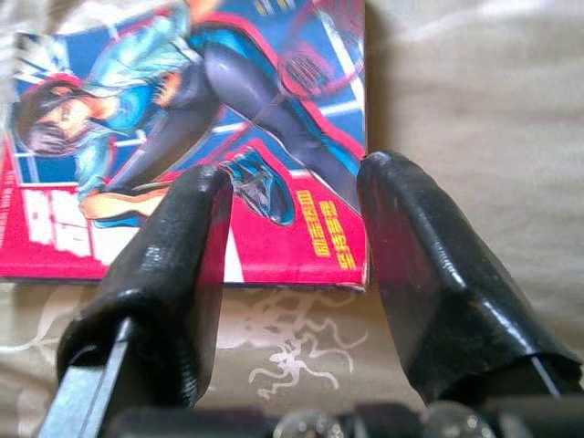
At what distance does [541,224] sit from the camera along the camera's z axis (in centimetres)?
12.2

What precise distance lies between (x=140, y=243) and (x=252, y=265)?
9.3cm

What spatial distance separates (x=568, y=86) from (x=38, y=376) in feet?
0.90

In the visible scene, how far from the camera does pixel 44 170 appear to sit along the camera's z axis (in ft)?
0.68

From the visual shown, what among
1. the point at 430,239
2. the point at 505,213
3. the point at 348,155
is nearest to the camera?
the point at 430,239

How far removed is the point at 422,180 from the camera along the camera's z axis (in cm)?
7.5

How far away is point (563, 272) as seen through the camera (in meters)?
0.12

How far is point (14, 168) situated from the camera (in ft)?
0.71

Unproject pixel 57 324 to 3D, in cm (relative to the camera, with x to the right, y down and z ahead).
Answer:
(-12.5, 5.8, 19.7)

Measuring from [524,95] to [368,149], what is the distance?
0.06 m

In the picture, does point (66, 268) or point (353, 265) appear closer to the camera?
point (353, 265)

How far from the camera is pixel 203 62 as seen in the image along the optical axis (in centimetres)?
18.0

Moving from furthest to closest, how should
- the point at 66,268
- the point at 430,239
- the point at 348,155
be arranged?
the point at 66,268
the point at 348,155
the point at 430,239

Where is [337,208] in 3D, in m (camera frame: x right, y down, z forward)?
(0.019, -0.003, 0.145)

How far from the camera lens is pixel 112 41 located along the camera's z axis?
0.21 meters

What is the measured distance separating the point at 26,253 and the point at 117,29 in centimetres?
13.5

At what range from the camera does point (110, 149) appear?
19.2 cm

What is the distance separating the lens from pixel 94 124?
0.655 ft

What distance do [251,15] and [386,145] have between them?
3.67 inches

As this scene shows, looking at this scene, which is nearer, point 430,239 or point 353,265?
point 430,239

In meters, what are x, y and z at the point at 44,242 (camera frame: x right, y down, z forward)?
(-0.133, 0.013, 0.198)

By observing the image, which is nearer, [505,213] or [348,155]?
[505,213]

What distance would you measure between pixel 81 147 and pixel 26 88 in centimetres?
6.8
